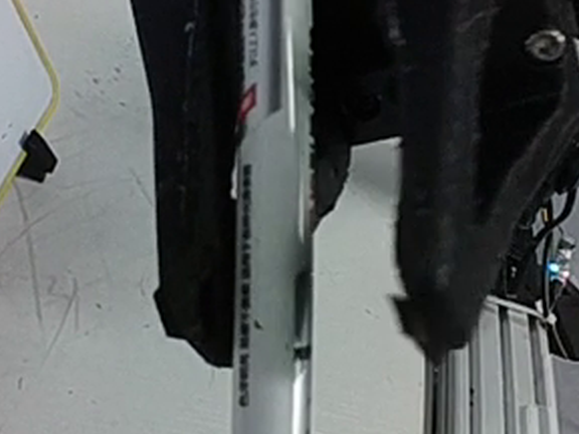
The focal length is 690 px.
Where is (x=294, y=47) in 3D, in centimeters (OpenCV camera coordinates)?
(0.1, -2.3, 8.9)

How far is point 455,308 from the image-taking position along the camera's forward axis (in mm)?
75

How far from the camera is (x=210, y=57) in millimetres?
100

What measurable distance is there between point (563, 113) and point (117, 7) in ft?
1.904

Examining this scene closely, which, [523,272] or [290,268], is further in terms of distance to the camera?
[523,272]

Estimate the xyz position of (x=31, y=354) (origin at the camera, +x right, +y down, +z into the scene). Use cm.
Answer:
(-15.2, 8.1, 37.8)

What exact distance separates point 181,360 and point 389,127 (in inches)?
11.75

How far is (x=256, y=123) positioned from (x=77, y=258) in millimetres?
372

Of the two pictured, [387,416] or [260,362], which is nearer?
[260,362]

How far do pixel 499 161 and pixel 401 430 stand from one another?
0.368 metres

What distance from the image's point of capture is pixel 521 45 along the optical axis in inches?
4.51

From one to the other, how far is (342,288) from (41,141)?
9.38 inches

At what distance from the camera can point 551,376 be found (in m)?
0.500

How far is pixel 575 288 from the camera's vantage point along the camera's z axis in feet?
1.895

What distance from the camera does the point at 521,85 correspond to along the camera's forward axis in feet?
0.383

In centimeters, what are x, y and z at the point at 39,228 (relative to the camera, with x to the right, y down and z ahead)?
(-16.7, 0.8, 43.7)

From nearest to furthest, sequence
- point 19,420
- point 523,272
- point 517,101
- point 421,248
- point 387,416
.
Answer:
point 421,248 < point 517,101 < point 19,420 < point 387,416 < point 523,272

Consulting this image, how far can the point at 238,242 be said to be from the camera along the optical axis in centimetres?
8.7

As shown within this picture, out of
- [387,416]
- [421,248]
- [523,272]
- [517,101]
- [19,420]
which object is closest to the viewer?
[421,248]

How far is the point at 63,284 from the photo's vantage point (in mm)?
417

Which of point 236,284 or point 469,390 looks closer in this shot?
point 236,284

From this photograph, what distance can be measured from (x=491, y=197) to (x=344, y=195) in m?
0.471

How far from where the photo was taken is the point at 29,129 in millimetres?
442
